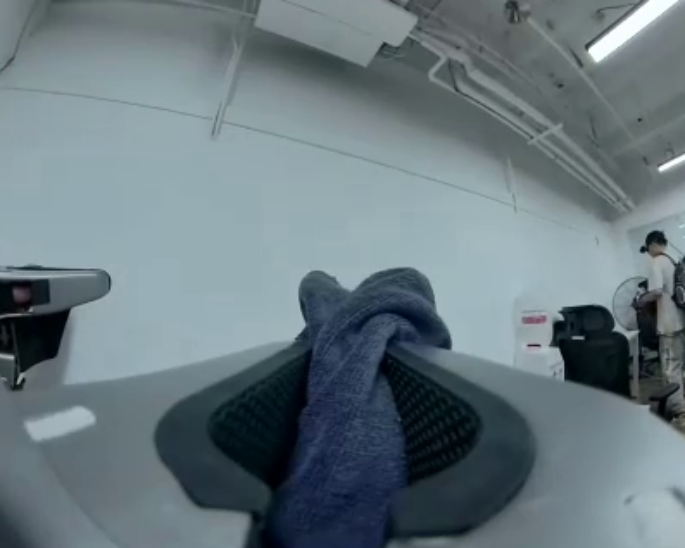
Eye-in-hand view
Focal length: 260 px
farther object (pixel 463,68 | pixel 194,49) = pixel 463,68
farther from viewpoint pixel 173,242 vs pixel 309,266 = pixel 309,266
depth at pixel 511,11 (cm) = 89
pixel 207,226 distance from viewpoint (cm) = 118
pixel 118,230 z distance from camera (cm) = 100
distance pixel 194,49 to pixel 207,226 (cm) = 129
